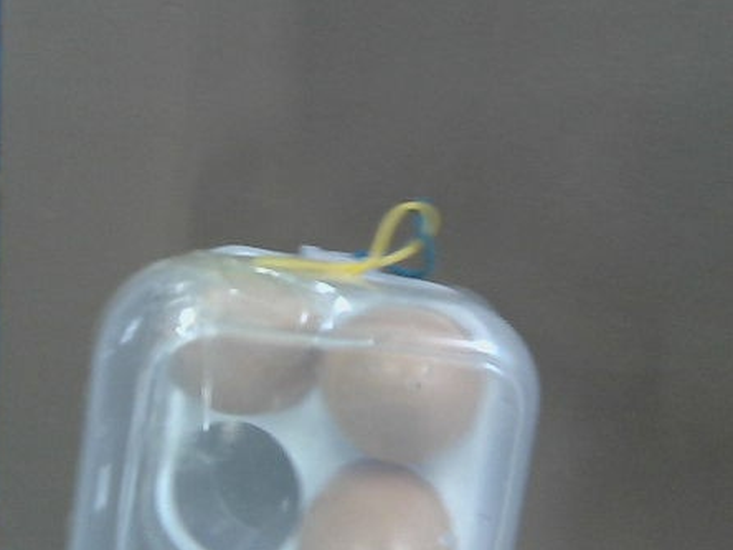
Looking at this photo, what's the depth of point (527, 337) in millimeters? Roughly is fine. Answer: 234
Find the distance between point (666, 425) and the camera. Measure in millimeters. Roughly is fine. Answer: 223
distance camera point (537, 291)
Measure in millimeters. Roughly is fine. Answer: 233
Point (672, 217) and point (65, 118): which is further from the camera? Answer: point (65, 118)
Can you tell how far point (644, 47) is from the camera in millimeters? Roughly is fine. Answer: 222
